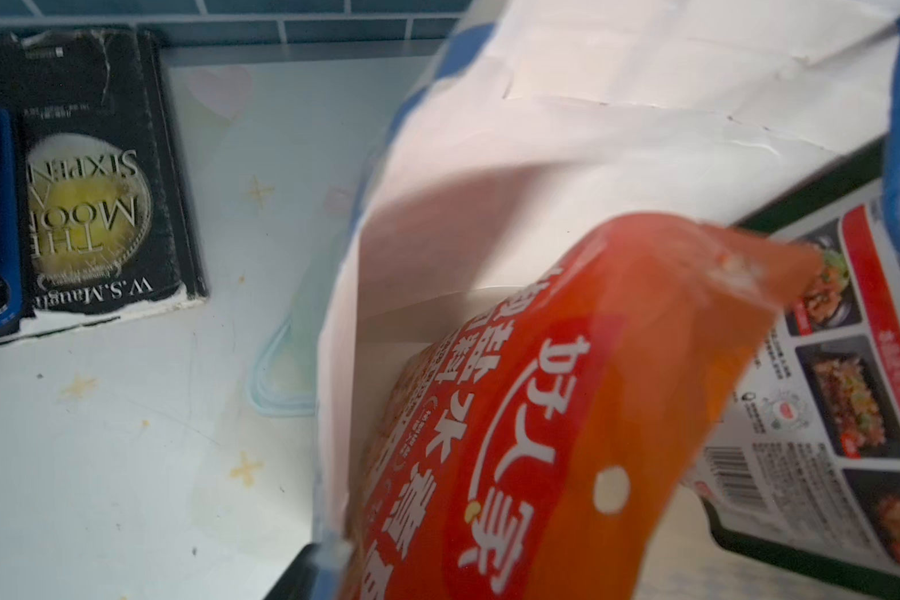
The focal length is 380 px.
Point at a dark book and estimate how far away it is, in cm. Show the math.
Position in the image: (110, 242)
Opposite edges: (44, 32), (89, 324)
Span in the image = √((89 − 44)² + (324 − 32)²) = 295 px
Actual span ≈ 21.6 cm
Depth = focal length × actual span ÷ span in the image = 380 × 21.6 ÷ 295 = 27.8 cm
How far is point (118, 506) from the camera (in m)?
0.277
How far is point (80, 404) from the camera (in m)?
0.281
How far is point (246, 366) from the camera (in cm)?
30.6
